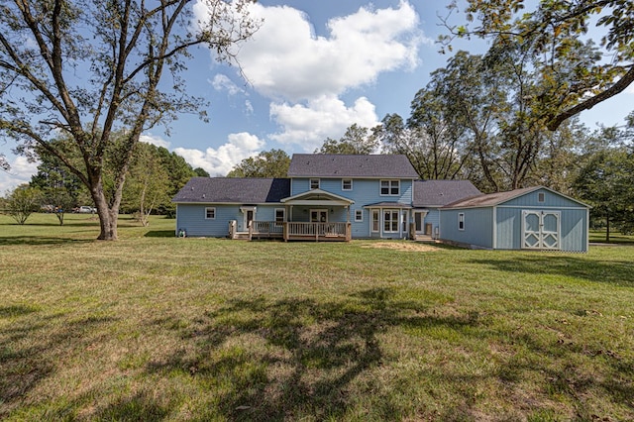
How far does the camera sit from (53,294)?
18.0 feet

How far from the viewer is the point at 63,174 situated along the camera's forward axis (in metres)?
49.7

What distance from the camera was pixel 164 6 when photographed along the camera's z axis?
46.2ft

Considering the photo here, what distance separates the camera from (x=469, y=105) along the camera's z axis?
27.4 meters

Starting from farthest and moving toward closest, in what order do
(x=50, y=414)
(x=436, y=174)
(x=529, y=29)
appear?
(x=436, y=174), (x=529, y=29), (x=50, y=414)

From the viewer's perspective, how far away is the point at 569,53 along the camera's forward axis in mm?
4168

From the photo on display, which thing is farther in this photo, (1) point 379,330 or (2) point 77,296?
(2) point 77,296

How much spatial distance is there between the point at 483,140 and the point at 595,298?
1062 inches

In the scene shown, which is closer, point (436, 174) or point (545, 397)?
point (545, 397)

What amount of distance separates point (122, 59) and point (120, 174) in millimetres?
5856

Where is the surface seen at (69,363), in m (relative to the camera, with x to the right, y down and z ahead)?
(-2.77, 1.71, 3.08)

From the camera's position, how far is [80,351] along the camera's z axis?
334 centimetres

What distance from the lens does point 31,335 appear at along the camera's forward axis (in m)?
3.74

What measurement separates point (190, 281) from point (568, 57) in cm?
831

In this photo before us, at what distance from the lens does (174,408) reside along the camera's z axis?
235 cm

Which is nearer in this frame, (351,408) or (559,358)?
(351,408)

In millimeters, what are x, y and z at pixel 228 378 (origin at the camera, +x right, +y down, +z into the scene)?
(-897, 1698, 2773)

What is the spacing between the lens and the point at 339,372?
9.52ft

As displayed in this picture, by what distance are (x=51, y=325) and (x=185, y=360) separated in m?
2.59

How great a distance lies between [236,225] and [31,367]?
674 inches

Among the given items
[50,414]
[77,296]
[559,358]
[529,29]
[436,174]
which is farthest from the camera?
[436,174]

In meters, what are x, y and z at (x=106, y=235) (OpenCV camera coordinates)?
(-11.60, 1.34, 15.12)

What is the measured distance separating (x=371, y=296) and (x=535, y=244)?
13173mm
